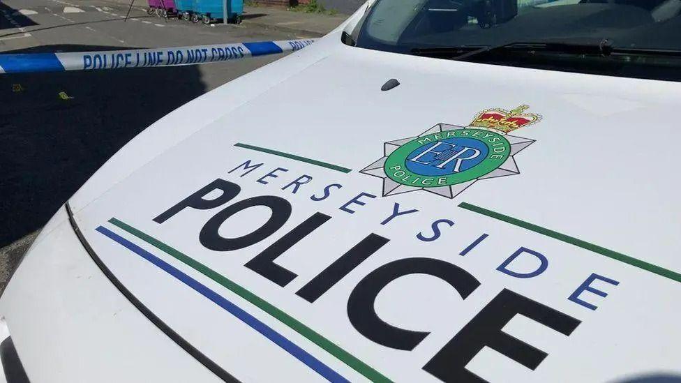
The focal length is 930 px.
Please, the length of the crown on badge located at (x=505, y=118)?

0.13 metres or so.

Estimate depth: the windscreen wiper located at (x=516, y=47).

Somewhere near 1.88 metres.

